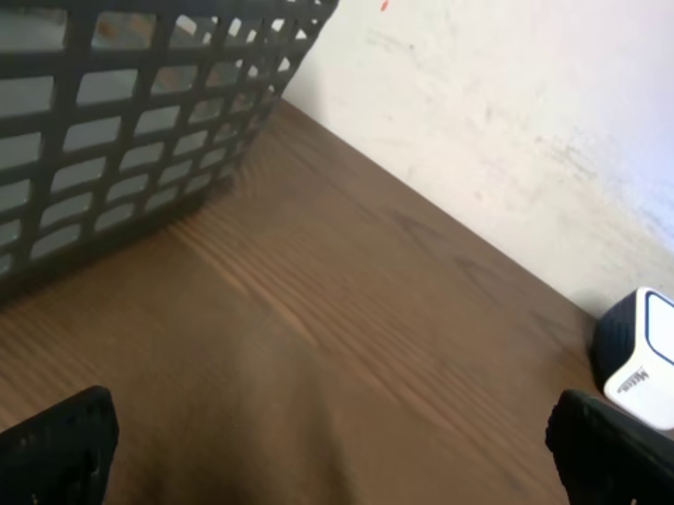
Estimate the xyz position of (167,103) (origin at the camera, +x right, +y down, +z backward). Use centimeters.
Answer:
(-7.6, -6.7, -20.4)

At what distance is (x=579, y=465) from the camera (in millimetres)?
86

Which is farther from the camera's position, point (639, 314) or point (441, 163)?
point (441, 163)

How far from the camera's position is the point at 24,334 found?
0.228 m

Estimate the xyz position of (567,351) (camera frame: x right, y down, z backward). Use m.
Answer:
(0.253, 0.108, -0.500)

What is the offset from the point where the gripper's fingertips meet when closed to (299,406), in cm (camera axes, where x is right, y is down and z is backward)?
(-2.1, 6.0, -18.4)

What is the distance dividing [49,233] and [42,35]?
0.100 metres

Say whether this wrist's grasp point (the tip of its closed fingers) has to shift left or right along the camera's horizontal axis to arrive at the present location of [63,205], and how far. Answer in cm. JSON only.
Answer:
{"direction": "left", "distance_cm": 11.8}

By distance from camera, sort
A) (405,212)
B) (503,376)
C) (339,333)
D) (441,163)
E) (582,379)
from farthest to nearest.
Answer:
(441,163) > (405,212) > (582,379) > (503,376) > (339,333)

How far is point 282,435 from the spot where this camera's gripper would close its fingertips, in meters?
0.181

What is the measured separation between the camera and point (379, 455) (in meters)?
0.283

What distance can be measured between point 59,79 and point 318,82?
0.491 meters

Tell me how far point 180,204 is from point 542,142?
0.428m

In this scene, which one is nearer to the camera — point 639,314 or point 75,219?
point 75,219

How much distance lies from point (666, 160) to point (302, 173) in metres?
0.401

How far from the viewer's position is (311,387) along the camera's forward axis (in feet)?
0.965

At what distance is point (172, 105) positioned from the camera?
0.685 ft

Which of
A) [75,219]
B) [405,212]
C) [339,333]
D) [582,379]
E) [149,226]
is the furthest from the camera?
[405,212]

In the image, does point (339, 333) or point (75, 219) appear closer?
point (75, 219)

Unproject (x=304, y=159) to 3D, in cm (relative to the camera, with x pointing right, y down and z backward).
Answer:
(-3.8, -10.6, -51.8)

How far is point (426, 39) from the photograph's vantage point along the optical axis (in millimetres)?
538

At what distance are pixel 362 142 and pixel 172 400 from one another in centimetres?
45.3

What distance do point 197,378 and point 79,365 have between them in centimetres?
6.1

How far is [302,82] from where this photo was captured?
23.93 inches

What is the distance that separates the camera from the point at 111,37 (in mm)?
159

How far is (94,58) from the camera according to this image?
0.150 meters

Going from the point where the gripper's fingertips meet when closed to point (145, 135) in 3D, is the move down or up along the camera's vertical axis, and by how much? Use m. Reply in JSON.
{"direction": "up", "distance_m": 0.088}
